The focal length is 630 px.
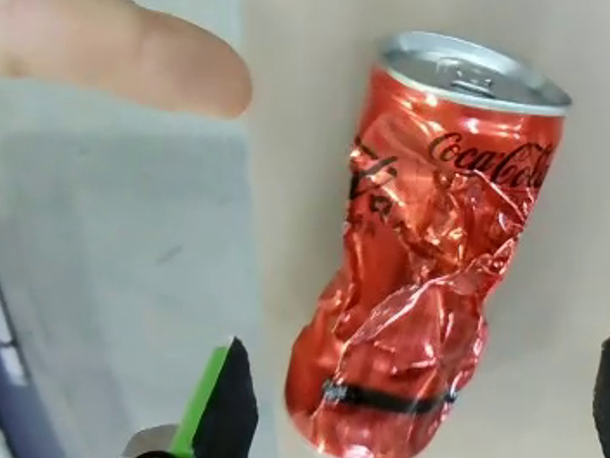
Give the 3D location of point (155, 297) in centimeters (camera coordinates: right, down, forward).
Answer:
(-32.9, 15.0, 134.7)

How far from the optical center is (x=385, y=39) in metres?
0.17

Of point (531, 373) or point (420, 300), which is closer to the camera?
point (420, 300)

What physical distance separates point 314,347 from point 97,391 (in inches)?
60.35

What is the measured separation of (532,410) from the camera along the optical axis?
8.56 inches

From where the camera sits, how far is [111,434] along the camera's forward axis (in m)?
1.62

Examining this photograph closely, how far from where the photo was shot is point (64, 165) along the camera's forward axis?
126.0 centimetres

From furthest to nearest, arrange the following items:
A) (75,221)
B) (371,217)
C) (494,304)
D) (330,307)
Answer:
1. (75,221)
2. (494,304)
3. (330,307)
4. (371,217)

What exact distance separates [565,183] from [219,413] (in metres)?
0.12

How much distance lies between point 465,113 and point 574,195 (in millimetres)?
72

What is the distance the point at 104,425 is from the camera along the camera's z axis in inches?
63.52

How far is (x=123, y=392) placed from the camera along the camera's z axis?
152.5 cm

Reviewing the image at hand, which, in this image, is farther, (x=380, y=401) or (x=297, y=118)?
(x=297, y=118)

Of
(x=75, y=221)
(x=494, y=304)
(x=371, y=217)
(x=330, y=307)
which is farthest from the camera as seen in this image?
(x=75, y=221)

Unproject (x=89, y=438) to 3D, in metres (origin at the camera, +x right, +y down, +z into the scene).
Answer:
(-0.626, 0.591, 1.663)

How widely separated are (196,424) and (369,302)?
6.1 centimetres

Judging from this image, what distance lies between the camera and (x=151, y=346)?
1.42 metres

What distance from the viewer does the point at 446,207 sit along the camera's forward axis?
0.452 feet

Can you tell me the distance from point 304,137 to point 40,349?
156.3cm

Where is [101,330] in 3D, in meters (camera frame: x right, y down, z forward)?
(-0.491, 0.243, 1.446)

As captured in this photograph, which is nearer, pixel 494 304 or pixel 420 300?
pixel 420 300

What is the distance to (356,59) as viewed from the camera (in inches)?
7.01

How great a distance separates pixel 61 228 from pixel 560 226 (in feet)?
4.31
